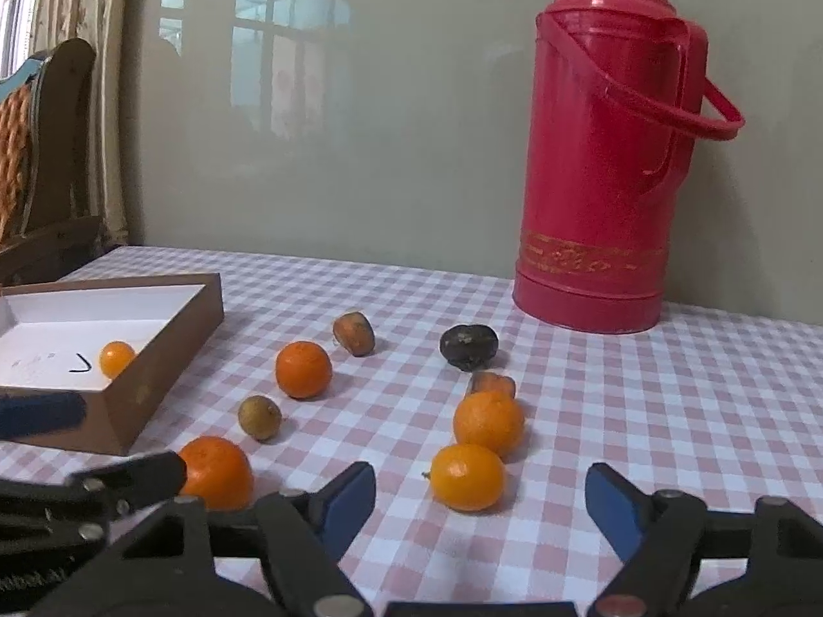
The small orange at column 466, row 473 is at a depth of 21 centimeters.
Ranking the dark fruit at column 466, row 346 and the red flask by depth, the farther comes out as the red flask.
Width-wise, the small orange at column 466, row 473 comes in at 4 centimeters.
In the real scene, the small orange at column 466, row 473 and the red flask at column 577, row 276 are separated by 25 centimeters, point to point.
